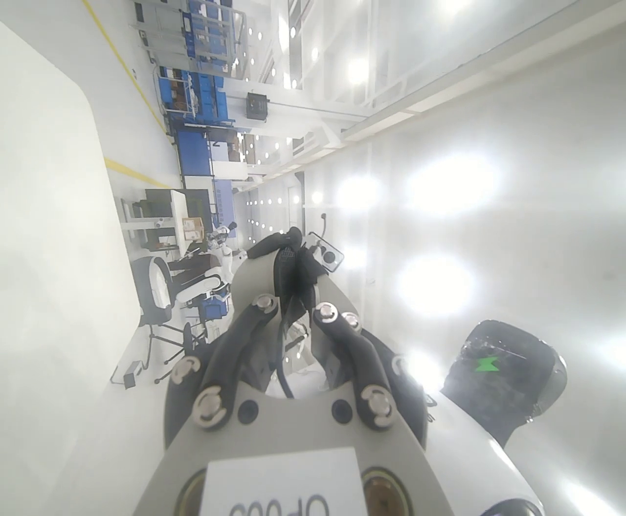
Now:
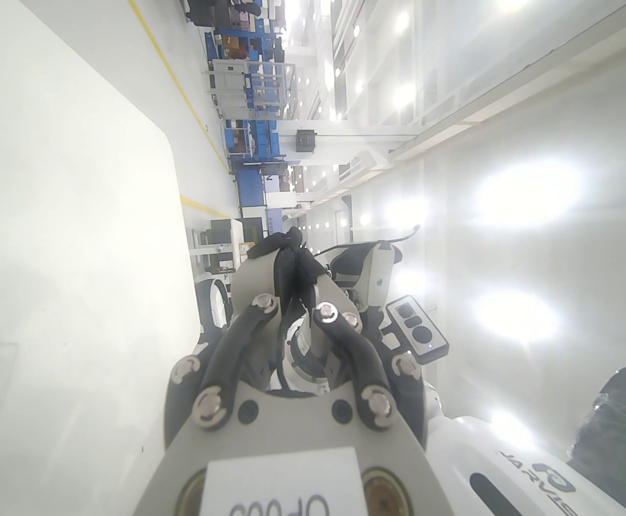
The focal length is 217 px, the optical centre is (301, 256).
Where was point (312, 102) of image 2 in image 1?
[265, 62]
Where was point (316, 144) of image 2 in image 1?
[268, 112]
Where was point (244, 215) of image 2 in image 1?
[187, 185]
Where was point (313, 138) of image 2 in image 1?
[266, 104]
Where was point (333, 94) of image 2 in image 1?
[287, 57]
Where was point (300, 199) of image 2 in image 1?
[251, 171]
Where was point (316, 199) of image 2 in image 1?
[269, 172]
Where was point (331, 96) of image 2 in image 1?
[286, 59]
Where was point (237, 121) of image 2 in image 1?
[175, 70]
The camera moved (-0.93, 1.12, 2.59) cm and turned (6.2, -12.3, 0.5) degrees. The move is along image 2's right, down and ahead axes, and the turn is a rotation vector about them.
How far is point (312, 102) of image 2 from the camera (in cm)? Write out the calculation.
In image 1: (265, 62)
Lens distortion: small
Without the rotation = (265, 62) rotated by (-6.2, 12.3, -0.5) degrees = (312, 103)
Disparity in y = 103 - 102 = 1 px, too small to triangulate
Estimated depth ~ 637.1 cm
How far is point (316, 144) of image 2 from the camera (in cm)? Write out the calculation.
In image 1: (268, 112)
Lens distortion: small
Without the rotation = (268, 112) rotated by (-6.2, 12.3, -0.5) degrees = (314, 145)
Disparity in x = 314 - 316 = -2 px, too small to triangulate
Estimated depth ~ 509.3 cm
